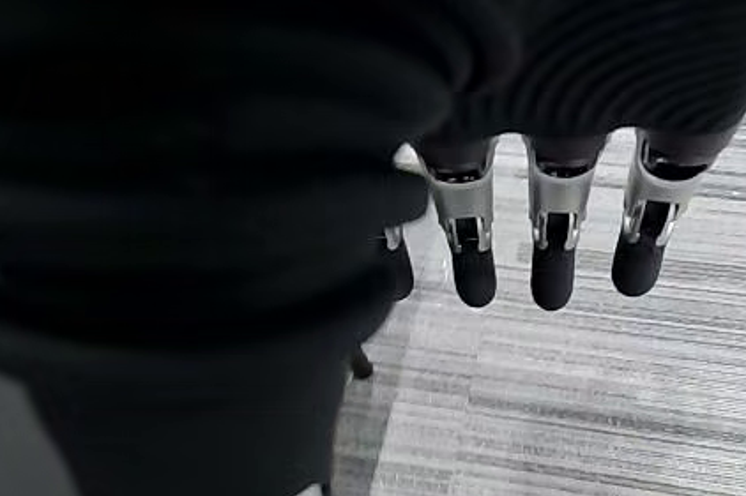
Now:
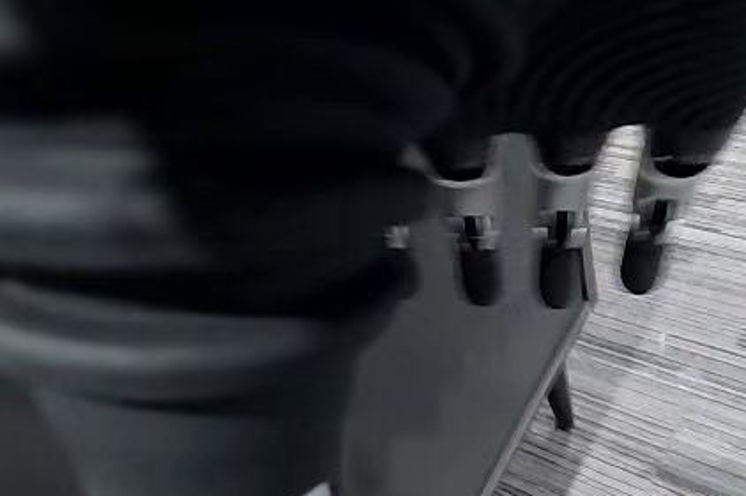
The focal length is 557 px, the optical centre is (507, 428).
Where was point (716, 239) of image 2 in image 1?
hidden
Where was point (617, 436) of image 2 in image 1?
[421, 374]
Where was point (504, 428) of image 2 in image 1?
hidden
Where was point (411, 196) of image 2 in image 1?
on the gripper
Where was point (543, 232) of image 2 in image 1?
on the gripper
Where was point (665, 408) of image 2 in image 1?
[462, 335]
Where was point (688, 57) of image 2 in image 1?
on the gripper
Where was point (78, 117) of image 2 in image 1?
on the gripper
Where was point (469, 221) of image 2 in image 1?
on the gripper
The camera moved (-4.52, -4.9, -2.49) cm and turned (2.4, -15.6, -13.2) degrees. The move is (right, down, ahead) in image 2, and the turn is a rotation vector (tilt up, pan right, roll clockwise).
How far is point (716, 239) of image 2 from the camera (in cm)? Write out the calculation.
In image 1: hidden, so can't triangulate
Estimated depth ~ 78.4 cm
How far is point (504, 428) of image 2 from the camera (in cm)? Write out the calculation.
In image 1: hidden, so can't triangulate
Estimated depth ~ 43.5 cm
